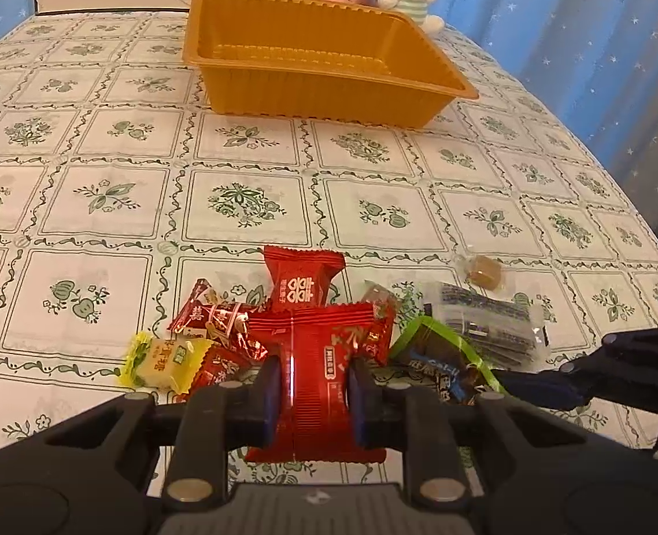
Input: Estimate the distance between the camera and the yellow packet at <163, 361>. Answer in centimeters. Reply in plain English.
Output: 18.9 cm or so.
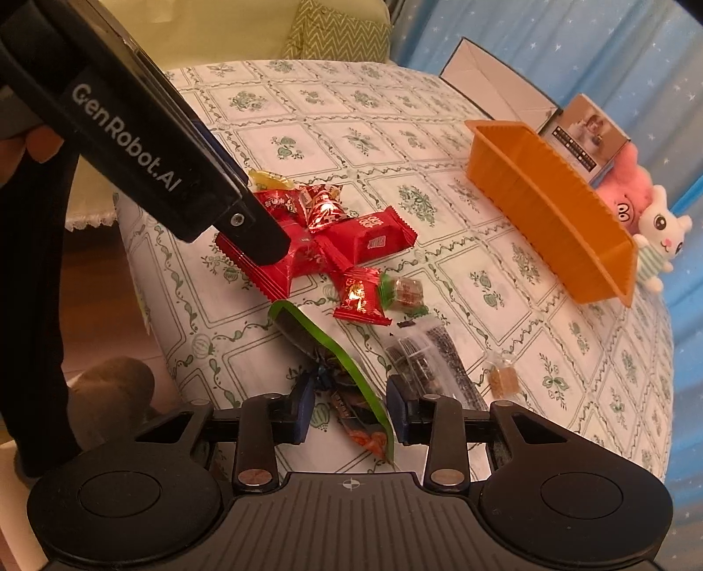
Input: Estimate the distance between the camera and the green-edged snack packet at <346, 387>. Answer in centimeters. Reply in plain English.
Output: 14.8 cm or so.
